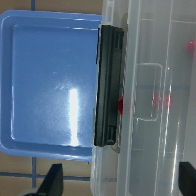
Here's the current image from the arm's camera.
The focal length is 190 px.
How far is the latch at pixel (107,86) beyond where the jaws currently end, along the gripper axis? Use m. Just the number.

0.123

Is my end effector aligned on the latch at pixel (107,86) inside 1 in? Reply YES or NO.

NO

